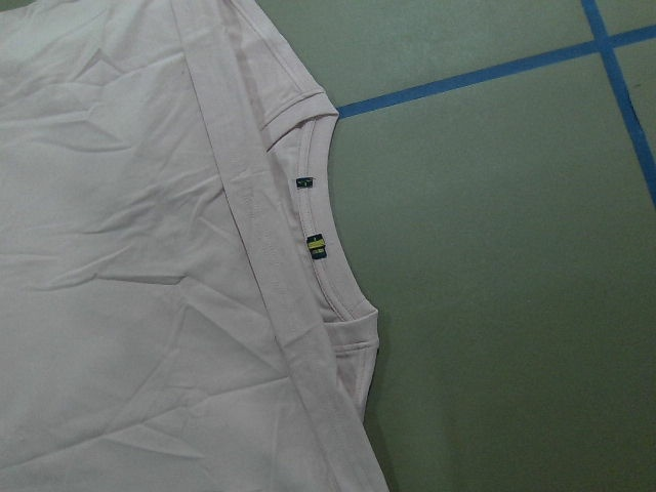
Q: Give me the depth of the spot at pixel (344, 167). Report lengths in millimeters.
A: Estimated at 359 millimeters.
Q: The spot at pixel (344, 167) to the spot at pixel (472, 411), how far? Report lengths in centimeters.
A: 19.4 centimeters or so.
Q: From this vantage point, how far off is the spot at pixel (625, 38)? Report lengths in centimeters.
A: 34.7 centimeters from the camera.
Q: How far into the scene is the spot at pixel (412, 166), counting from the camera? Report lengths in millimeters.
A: Somewhere near 352 millimeters.
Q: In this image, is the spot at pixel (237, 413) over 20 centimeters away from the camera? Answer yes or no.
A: Yes
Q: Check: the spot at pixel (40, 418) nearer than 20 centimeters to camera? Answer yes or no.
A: No
